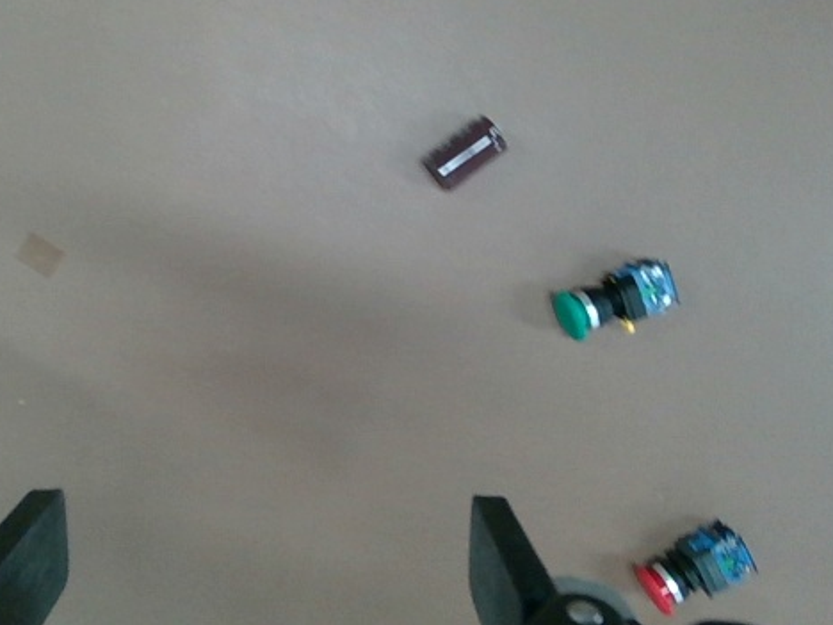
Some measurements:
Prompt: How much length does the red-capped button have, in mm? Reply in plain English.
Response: It comes to about 81 mm.

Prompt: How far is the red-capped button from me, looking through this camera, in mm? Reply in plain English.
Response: 519 mm.

